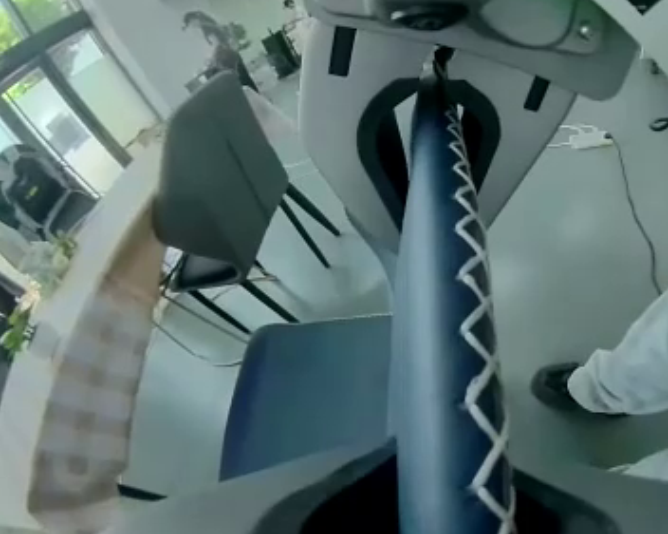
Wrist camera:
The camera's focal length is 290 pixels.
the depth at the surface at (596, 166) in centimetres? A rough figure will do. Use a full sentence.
Looking through the camera, the surface at (596, 166) is about 96 cm away.
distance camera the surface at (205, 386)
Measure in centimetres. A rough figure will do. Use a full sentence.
The estimated depth of the surface at (205, 386) from the camera is 139 cm.
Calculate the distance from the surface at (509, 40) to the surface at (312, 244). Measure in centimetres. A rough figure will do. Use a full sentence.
The 3D distance between the surface at (509, 40) and the surface at (312, 244) comes to 118 cm.
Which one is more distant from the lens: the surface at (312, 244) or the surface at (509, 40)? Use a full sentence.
Of the surface at (312, 244) and the surface at (509, 40), the camera is farther from the surface at (312, 244).
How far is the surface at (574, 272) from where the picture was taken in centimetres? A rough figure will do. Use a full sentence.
The estimated depth of the surface at (574, 272) from the camera is 77 cm.
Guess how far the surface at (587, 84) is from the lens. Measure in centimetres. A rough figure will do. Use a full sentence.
The camera sees the surface at (587, 84) at a depth of 6 cm.
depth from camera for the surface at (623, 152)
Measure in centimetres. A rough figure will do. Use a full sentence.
From where the picture was taken, the surface at (623, 152) is about 92 cm away.
